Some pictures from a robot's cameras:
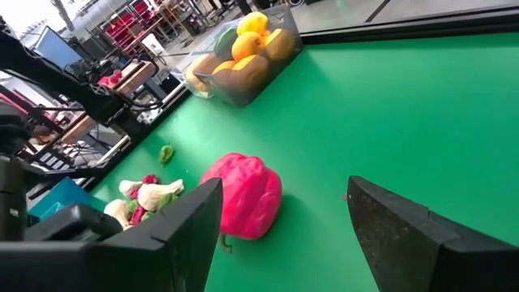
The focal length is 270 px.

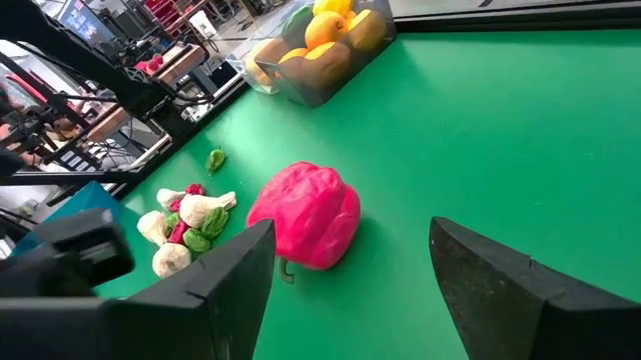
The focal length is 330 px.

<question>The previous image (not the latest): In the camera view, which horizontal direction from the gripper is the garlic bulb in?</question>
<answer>Left.</answer>
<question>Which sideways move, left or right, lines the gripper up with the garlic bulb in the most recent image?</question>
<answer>Left.</answer>
